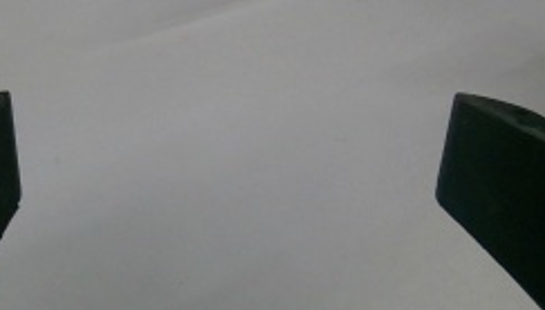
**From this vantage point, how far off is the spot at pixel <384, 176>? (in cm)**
25.6cm.

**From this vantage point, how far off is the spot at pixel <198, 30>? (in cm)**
28.3cm.

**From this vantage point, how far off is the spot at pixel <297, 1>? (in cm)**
32.0cm.

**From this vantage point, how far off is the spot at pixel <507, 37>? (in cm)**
35.0cm.

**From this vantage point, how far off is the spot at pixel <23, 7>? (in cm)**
26.1cm.

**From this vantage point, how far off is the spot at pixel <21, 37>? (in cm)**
24.8cm.

